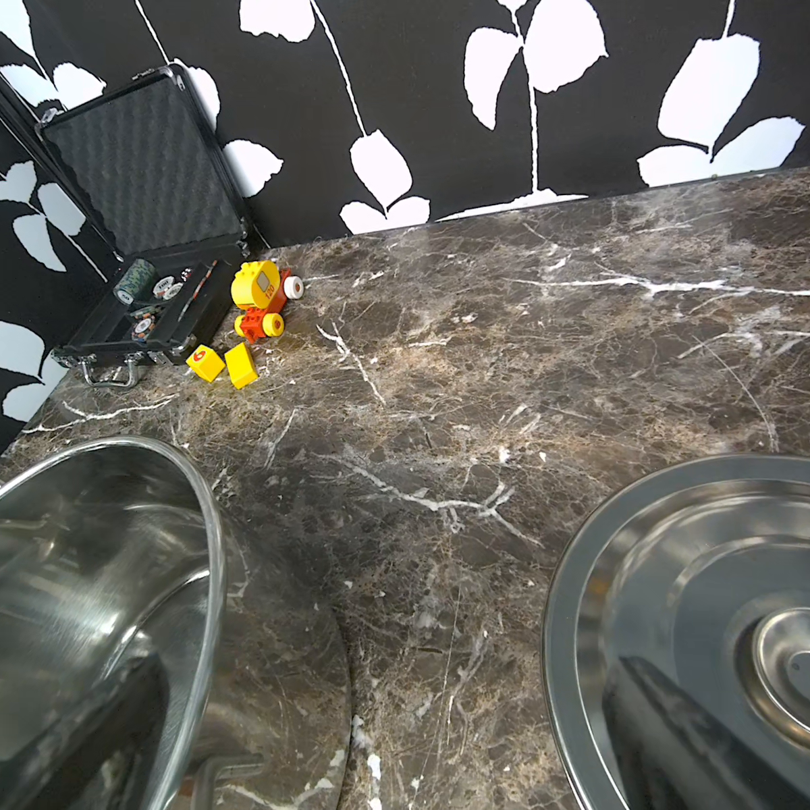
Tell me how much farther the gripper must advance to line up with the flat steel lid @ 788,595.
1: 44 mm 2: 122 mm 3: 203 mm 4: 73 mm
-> 2
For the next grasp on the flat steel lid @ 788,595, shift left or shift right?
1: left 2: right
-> 2
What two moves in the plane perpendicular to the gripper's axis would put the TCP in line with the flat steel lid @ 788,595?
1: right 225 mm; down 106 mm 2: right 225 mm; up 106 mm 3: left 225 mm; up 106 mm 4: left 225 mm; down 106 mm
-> 1
